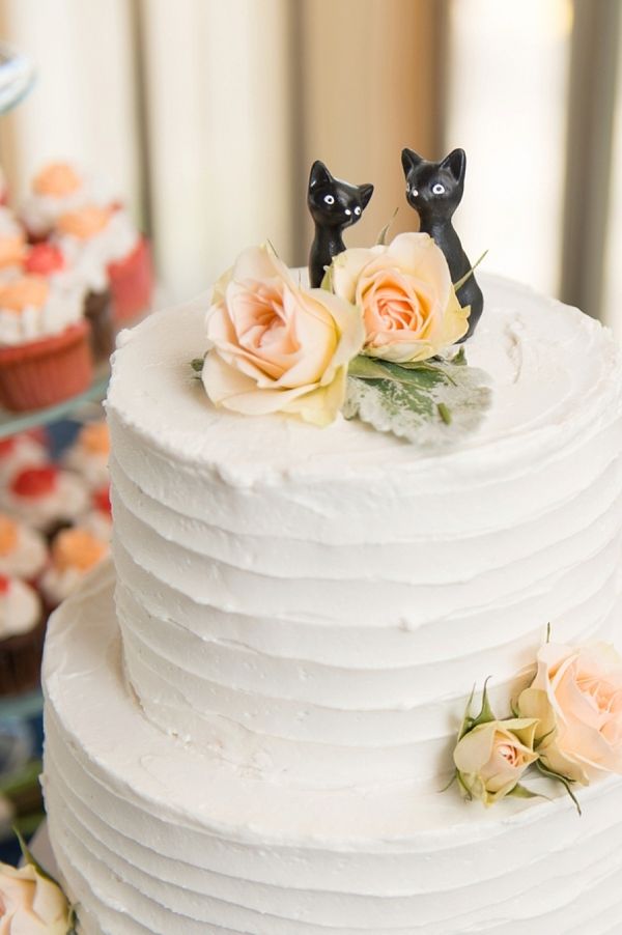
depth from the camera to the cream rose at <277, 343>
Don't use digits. fifty-seven centimetres
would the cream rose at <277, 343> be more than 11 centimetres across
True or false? false
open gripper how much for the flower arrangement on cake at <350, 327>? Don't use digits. eight centimetres
